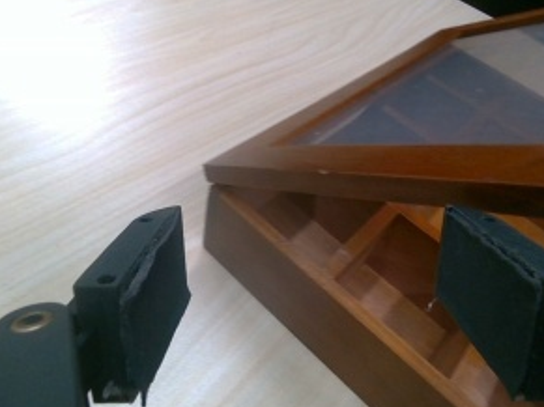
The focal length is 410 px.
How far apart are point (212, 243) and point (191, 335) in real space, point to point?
~4.9 centimetres.
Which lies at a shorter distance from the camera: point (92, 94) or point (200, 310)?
Point (200, 310).
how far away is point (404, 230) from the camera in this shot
~21.3 centimetres.
